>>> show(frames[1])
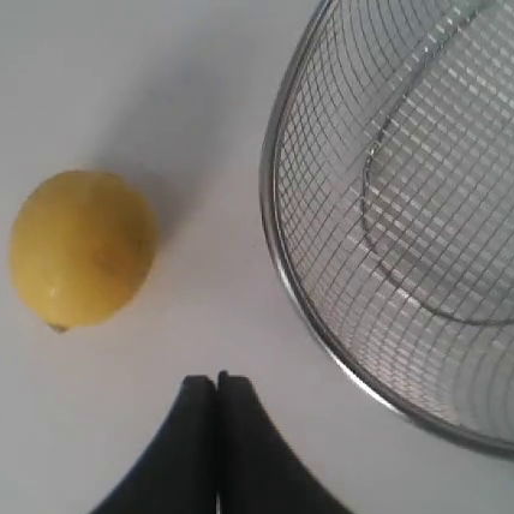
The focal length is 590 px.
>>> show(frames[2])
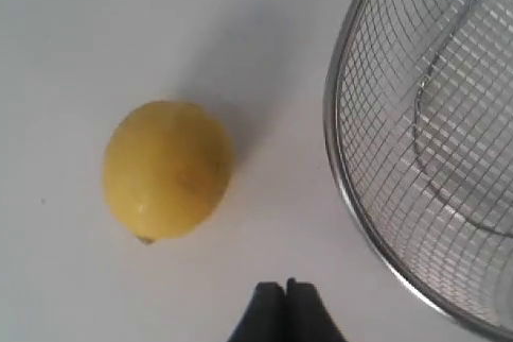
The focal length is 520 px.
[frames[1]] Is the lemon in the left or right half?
Left
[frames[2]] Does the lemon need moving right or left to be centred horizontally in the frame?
Right
